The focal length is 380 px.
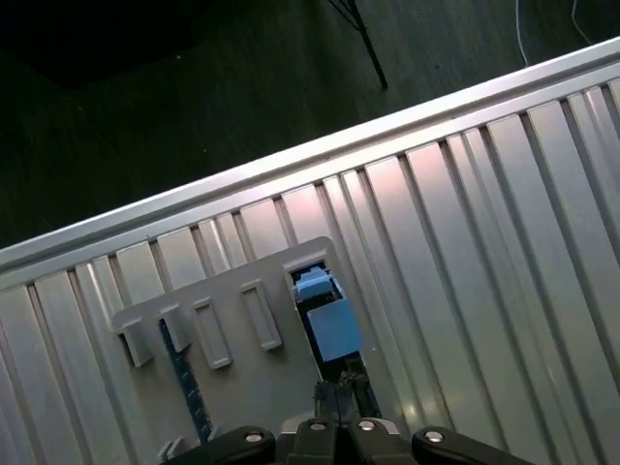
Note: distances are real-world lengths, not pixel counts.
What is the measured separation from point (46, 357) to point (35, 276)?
0.242 feet

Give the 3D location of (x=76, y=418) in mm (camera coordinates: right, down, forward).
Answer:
(-210, 163, 340)

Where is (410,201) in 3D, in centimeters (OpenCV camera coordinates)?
(9.0, -3.2, 34.6)

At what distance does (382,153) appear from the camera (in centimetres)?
34.7

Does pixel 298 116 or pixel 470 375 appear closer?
pixel 470 375

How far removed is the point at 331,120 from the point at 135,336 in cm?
98.7

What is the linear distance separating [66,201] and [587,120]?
130.8 cm

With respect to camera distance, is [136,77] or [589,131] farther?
[136,77]

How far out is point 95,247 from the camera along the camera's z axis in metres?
0.34

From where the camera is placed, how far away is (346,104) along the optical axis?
117.8 cm

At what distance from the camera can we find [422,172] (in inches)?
13.63

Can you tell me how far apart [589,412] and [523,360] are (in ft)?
0.24

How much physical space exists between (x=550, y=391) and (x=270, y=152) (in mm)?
983

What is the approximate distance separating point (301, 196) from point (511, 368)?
24.5 cm

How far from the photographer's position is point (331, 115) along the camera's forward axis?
1.18 meters

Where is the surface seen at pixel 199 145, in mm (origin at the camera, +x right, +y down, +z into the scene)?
(-341, -280, 1174)

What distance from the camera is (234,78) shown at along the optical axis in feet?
3.87

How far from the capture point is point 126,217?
1.127 feet

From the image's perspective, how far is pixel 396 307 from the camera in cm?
34.3

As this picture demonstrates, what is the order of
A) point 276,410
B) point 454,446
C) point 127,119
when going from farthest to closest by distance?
point 127,119, point 276,410, point 454,446

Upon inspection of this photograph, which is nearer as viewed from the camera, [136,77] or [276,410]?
[276,410]

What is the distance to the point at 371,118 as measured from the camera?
1178mm

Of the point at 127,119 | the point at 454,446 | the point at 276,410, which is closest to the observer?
the point at 454,446
